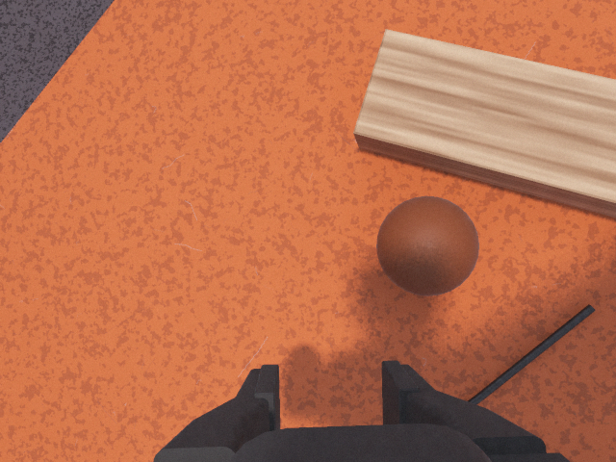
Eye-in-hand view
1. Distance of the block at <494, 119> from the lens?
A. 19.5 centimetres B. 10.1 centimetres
A. 19.5 centimetres
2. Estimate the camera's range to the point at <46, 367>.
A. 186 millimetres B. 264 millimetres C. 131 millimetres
B. 264 millimetres
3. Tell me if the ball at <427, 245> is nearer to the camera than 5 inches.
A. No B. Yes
A. No
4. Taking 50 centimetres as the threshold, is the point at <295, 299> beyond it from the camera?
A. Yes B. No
B. No
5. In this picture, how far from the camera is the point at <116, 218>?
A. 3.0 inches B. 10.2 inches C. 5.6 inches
B. 10.2 inches
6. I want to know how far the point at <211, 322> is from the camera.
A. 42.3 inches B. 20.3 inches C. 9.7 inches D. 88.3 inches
C. 9.7 inches
